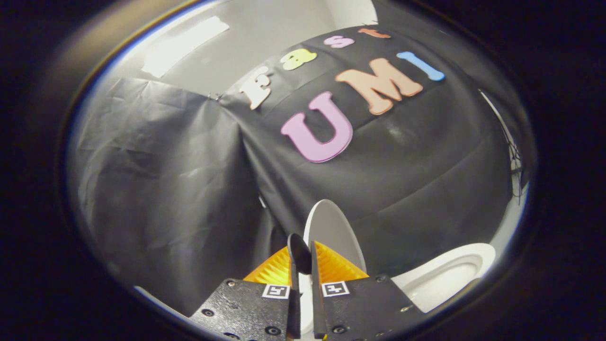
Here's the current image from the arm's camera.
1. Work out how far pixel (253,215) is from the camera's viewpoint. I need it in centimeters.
53.2
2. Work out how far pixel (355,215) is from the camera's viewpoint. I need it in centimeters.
53.4
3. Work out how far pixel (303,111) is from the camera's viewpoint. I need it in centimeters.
68.9
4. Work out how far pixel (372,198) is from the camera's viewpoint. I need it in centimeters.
51.5
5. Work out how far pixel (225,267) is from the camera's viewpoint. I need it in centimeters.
30.3
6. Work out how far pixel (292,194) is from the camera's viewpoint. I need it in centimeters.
64.2
